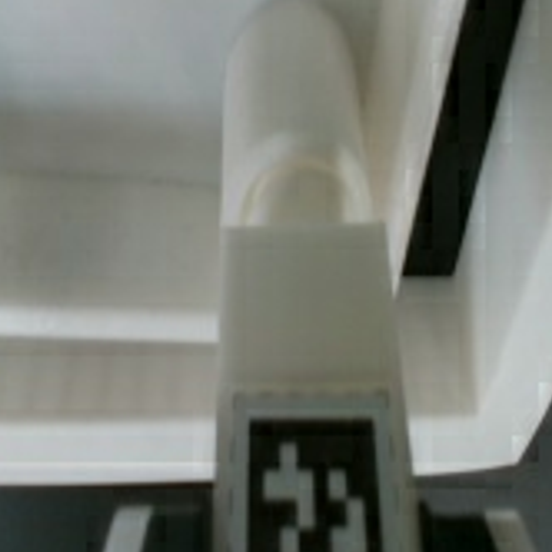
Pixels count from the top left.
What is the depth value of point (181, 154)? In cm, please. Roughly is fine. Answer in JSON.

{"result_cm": 14}

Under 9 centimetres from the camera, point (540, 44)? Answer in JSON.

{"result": false}

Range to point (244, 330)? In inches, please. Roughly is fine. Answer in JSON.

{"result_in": 3}

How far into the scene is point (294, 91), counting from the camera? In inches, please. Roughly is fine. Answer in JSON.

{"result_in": 4}

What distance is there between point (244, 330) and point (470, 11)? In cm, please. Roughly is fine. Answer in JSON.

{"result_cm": 8}

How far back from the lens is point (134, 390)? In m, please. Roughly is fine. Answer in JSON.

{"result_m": 0.15}

